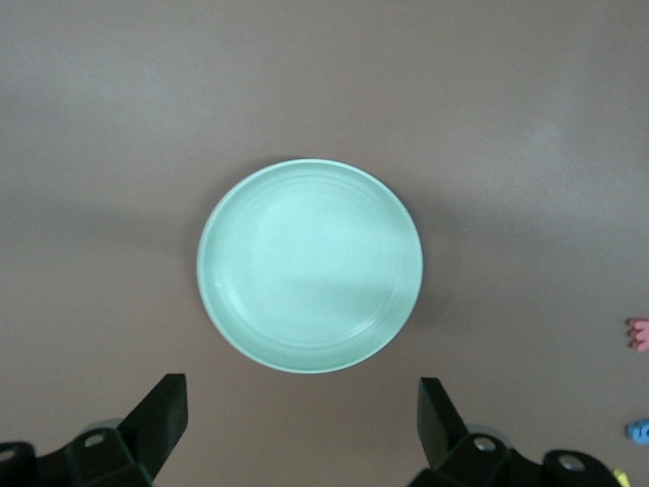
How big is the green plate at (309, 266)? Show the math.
Real size ≈ 20.0 cm
Edge pixels: (197, 266), (422, 266)
Apparent size = 422 − 197 = 225 px
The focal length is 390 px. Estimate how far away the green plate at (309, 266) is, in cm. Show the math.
Distance from the camera = focal length × real size ÷ apparent size = 390 × 20.0 ÷ 225 = 34.7 cm
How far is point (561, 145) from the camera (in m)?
0.365
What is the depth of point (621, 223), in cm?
38.8
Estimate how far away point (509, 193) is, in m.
0.373
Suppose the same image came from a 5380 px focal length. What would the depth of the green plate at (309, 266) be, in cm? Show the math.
Distance from the camera = focal length × real size ÷ apparent size = 5380 × 20.0 ÷ 225 = 478.2 cm
